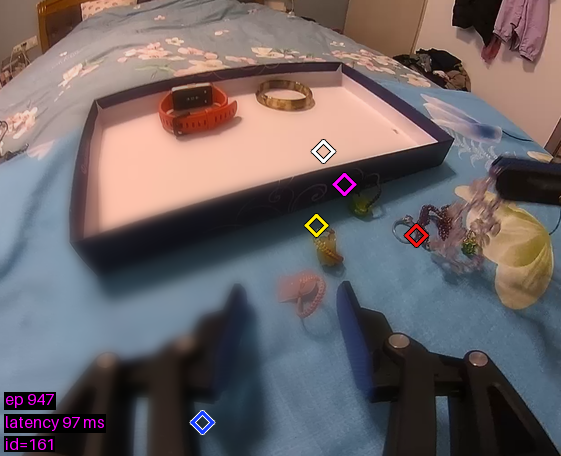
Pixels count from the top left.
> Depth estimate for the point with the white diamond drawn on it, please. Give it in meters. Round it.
0.22
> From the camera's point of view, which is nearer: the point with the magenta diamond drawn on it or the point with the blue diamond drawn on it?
point with the blue diamond drawn on it
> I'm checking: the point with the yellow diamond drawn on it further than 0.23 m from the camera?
no
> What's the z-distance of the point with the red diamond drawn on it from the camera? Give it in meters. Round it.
0.17
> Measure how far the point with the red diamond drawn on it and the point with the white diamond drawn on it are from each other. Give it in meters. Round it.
0.10
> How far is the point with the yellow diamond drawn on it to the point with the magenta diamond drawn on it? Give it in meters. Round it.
0.03
